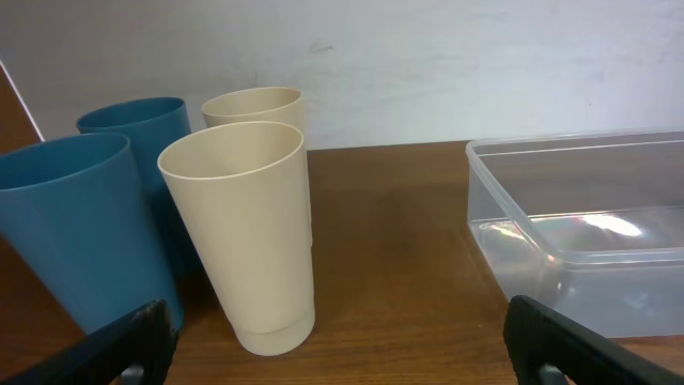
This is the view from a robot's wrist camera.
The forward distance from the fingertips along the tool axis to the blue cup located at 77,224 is 4.3 inches.
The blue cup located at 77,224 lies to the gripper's left.
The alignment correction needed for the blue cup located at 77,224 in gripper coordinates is 6.4 inches left and 1.5 inches down.
